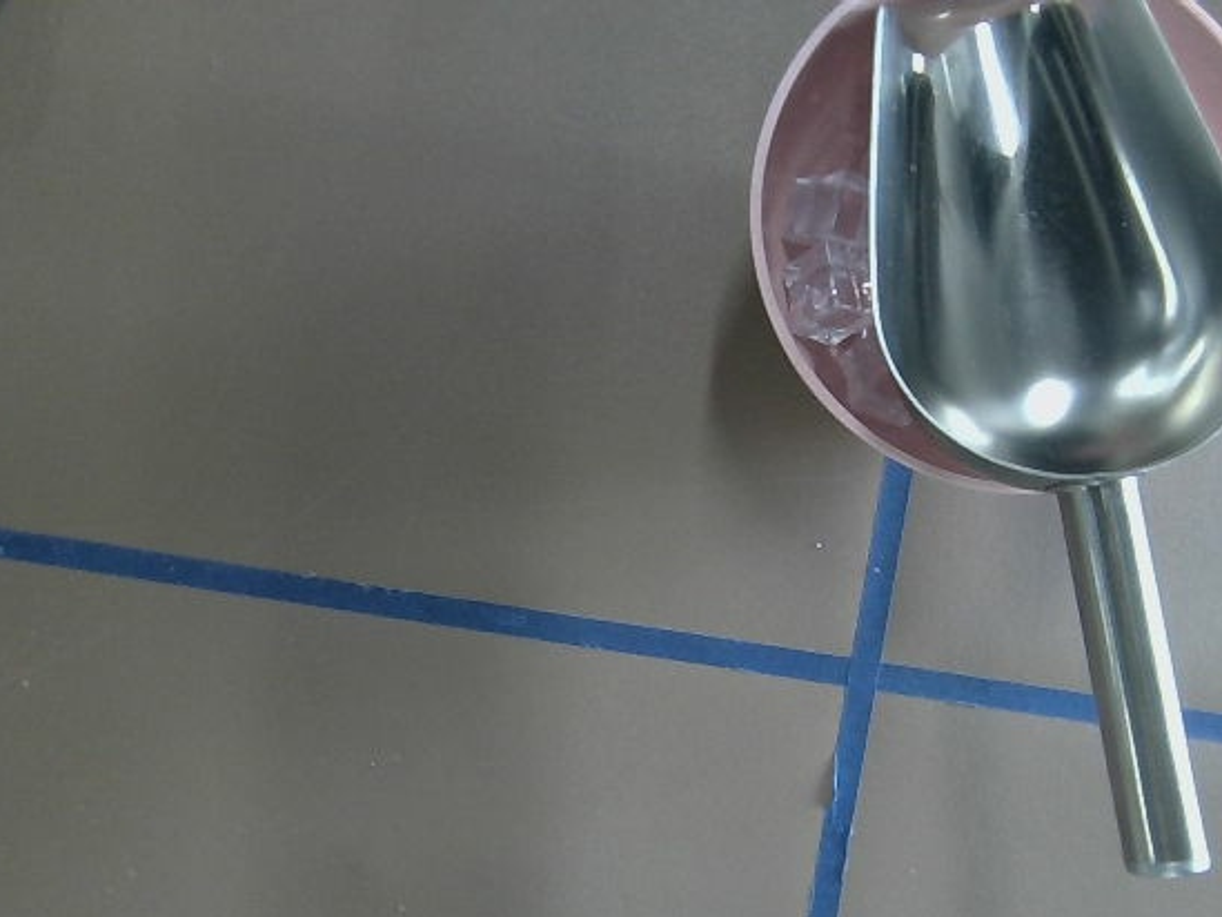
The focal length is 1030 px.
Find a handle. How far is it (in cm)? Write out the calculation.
Location: (1118, 599)
Endpoints: (1096, 484), (1170, 875)
Size in the image = sqrt((1170 - 1096)**2 + (875 - 484)**2) = 398 px
True size ~ 9.3 cm
Depth = focal length * true size / size in the image = 1030 * 9.3 / 398 = 24.1 cm
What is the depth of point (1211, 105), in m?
0.290
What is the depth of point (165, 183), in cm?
33.5
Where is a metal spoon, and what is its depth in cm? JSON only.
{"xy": [1073, 279], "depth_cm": 27.1}
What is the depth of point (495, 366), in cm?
34.2
